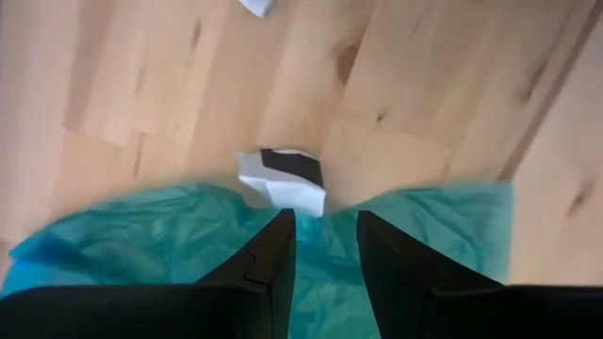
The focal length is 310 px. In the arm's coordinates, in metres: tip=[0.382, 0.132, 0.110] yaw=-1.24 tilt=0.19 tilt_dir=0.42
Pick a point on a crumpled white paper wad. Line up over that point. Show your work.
Crumpled white paper wad: at (284, 179)
Spot straight below the gripper: (323, 184)
Error right in the image ≈ -0.023 m
Error up in the image ≈ 0.004 m
Image right, in the arm's axes = (cos(yaw), sin(yaw)) = (cos(-1.24), sin(-1.24)) = (0.325, -0.946)
Image up, in the arm's axes = (-sin(yaw), cos(yaw)) = (0.946, 0.325)
Move = error right × image right + error up × image up = -0.023 × (0.325, -0.946) + 0.004 × (0.946, 0.325) = (-0.004, 0.023) m
Target = tip + move = (0.382, 0.132) + (-0.004, 0.023) = (0.378, 0.155) m
Distance to move = √((-0.004)² + 0.023²) = 0.023 m
Lined up before moving (within 0.02 m)? 0.023 ≥ 0.02, so no
